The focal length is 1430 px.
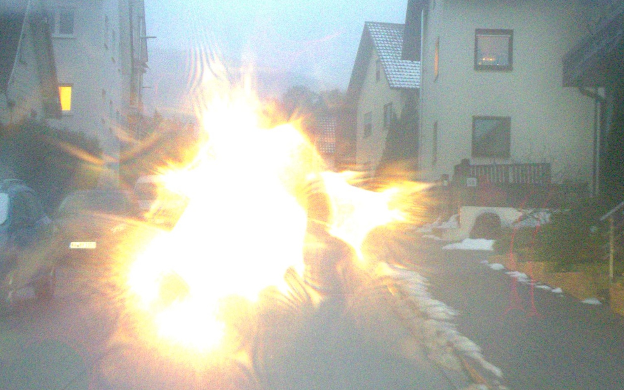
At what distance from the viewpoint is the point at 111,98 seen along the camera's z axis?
179 ft

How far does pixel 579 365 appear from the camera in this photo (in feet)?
38.9

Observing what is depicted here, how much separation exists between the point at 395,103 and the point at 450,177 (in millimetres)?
35725

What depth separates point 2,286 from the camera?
16193mm

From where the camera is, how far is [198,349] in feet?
44.9

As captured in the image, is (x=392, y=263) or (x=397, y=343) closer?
(x=397, y=343)

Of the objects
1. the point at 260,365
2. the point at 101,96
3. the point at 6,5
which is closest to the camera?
the point at 260,365

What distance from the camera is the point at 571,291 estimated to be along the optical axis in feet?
64.0

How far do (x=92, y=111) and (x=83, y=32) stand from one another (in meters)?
3.03

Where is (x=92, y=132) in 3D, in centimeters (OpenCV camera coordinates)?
(-681, -193, 4424)

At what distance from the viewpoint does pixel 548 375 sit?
11.3 m

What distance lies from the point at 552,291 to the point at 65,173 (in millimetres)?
22489

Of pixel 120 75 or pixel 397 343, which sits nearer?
pixel 397 343

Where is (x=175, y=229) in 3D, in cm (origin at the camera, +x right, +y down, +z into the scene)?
(-394, 100, 4120)

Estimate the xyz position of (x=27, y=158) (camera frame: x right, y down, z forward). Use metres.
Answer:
(-7.86, -0.98, 39.39)

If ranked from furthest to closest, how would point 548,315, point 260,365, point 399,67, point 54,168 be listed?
point 399,67 > point 54,168 > point 548,315 > point 260,365

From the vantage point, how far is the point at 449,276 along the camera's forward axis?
22.4 metres

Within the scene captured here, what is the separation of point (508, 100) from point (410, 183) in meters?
10.5

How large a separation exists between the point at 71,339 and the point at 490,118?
32.5 metres

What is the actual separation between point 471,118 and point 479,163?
8794 mm

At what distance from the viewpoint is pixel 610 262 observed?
64.1 ft

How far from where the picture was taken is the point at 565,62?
149ft
